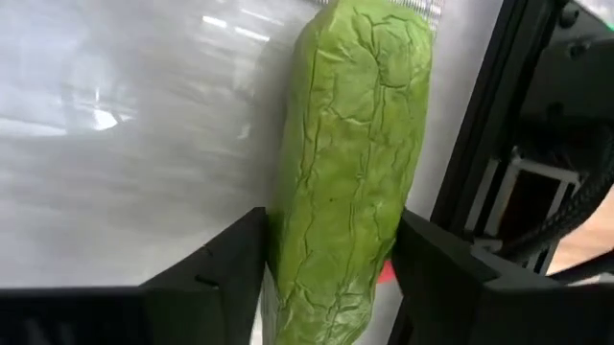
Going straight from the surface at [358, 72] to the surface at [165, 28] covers 5.8 centimetres.
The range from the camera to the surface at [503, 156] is 13.3 centimetres.
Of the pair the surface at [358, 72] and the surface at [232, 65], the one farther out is the surface at [232, 65].
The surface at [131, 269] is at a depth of 10.7 centimetres.
